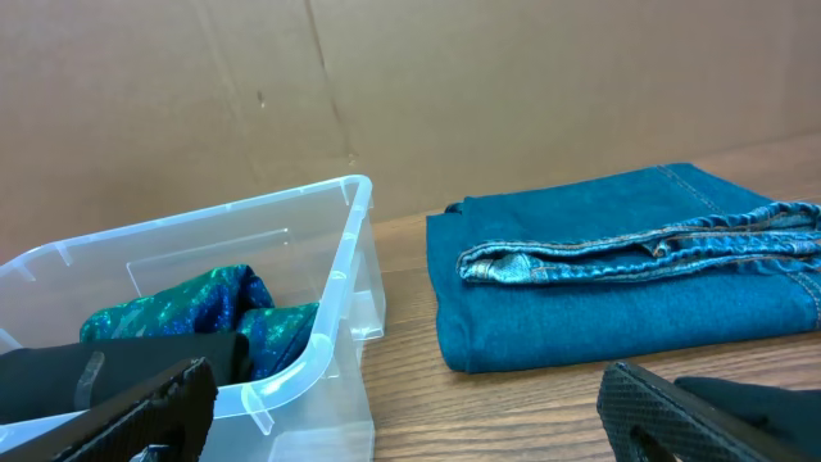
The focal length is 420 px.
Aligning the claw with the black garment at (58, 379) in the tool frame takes 255 millimeters left and 153 millimeters down.
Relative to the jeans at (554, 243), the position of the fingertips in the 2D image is lower.
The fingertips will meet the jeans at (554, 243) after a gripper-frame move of 126 millimeters right, 89 millimeters down and 251 millimeters forward.
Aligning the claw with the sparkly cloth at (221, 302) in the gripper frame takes 172 millimeters left and 147 millimeters down.
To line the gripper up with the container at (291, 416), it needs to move 59 millimeters left.
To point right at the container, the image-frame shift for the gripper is down.
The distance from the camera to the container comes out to 210 millimeters.
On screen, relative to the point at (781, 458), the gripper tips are higher.
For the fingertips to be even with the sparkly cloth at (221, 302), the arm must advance 245 millimeters.
